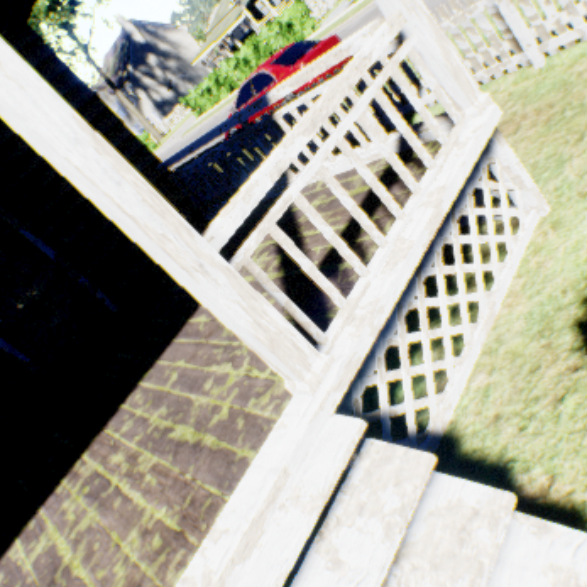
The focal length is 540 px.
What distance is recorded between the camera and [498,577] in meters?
2.42

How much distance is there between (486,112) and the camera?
12.9 ft

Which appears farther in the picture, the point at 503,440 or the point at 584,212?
the point at 584,212

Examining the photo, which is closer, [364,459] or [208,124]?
[364,459]

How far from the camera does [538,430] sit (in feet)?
10.5

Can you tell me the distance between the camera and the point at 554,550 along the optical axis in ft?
7.63

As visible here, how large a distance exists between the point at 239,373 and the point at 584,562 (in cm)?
237

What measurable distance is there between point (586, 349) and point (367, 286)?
4.55 feet

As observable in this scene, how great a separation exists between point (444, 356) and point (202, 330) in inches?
86.2

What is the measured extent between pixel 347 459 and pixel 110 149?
1819mm

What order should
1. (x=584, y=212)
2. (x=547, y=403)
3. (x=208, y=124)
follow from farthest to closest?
(x=208, y=124), (x=584, y=212), (x=547, y=403)

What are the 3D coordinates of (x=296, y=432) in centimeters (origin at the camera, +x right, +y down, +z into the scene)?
(2, 69, 286)

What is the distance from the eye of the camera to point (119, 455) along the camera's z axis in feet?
14.4

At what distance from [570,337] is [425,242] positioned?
1.11 m

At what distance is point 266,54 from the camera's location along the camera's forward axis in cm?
3044

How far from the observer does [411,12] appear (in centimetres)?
363

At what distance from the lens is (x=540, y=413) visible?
10.7 ft

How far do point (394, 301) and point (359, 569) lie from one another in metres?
1.42

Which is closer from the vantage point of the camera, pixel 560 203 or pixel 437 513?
pixel 437 513

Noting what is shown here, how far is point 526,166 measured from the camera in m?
5.12

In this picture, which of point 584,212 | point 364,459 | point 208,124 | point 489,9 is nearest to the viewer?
point 364,459

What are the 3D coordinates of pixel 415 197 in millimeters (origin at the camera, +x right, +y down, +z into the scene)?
(843, -683, 3672)

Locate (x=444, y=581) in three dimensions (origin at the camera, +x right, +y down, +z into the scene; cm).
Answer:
(62, 117, 235)
